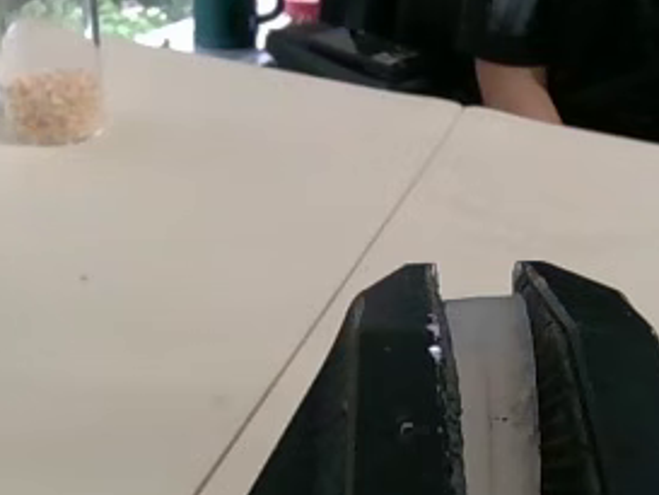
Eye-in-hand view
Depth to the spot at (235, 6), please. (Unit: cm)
Around 139.6 cm.
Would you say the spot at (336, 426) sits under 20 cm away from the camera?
Yes.
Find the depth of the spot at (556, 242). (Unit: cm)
Around 51.2 cm.
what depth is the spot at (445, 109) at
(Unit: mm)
Around 669 mm.
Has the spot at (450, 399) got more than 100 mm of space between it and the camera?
No.
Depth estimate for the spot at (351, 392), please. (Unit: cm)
Around 7.4 cm.
